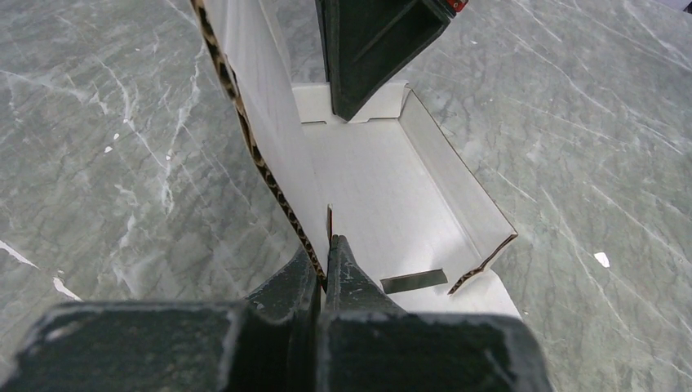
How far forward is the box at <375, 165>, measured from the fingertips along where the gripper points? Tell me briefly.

Approximately 3.0 inches.

